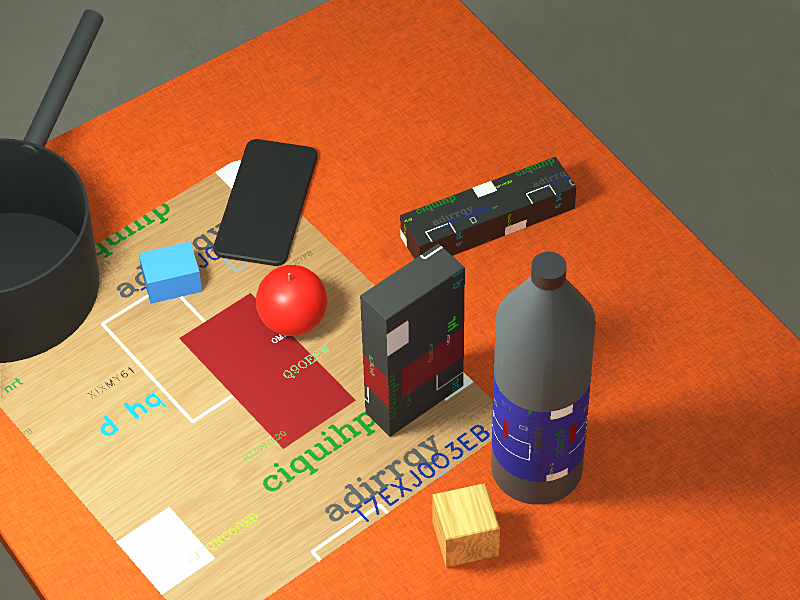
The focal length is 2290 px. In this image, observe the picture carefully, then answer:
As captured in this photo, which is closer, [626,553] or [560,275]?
[560,275]

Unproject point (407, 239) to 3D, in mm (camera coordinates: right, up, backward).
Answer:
(8, 62, -2351)

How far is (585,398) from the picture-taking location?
2073 mm

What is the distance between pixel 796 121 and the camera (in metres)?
3.47

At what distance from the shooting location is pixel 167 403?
7.381 feet

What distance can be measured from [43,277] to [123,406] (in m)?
0.15

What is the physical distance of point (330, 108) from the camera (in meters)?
2.48

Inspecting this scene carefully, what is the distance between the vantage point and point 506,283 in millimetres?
2335

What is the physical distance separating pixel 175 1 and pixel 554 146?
1.34 meters

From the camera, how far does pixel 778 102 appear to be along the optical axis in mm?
3491

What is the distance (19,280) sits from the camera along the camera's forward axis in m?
2.34

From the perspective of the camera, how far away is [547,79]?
3.53m

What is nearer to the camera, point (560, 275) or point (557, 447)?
point (560, 275)

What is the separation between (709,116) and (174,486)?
152.5 centimetres

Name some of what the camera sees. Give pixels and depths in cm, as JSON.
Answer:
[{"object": "block", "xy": [466, 525], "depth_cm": 210.1}, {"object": "phone", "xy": [265, 202], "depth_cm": 239.3}]

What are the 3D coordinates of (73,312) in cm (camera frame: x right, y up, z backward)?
(-32.5, -1.2, -228.2)

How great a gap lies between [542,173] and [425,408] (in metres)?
0.30

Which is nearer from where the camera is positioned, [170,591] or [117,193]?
[170,591]
